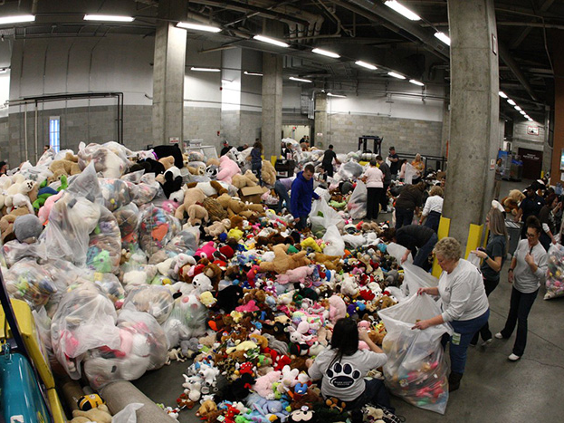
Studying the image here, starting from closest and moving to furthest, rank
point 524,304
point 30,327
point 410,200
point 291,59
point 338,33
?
point 30,327
point 524,304
point 410,200
point 338,33
point 291,59

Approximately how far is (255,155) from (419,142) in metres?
14.1

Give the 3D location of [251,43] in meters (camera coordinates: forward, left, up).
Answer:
(15.42, 1.02, 5.54)

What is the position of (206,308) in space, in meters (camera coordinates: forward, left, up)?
(5.33, 0.86, -1.11)

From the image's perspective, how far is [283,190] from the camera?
392 inches

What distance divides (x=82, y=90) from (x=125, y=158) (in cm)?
929

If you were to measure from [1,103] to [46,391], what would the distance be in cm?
1370

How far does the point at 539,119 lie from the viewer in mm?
32854

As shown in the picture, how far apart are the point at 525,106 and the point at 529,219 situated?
88.9 feet

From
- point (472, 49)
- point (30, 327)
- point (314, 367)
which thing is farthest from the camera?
point (472, 49)

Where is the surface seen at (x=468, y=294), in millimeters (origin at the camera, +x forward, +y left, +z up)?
(4089, -1637, -731)

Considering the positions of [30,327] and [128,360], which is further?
[128,360]

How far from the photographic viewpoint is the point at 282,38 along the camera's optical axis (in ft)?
46.7

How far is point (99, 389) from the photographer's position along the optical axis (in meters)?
4.03

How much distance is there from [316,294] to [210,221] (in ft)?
8.62

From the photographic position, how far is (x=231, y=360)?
445cm

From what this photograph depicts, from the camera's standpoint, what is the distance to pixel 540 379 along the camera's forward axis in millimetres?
4680

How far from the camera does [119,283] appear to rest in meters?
5.37

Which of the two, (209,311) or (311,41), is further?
(311,41)

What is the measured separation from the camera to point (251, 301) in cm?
534

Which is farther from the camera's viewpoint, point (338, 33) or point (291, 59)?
point (291, 59)

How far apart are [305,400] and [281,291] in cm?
205

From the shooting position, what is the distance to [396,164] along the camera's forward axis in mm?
17300
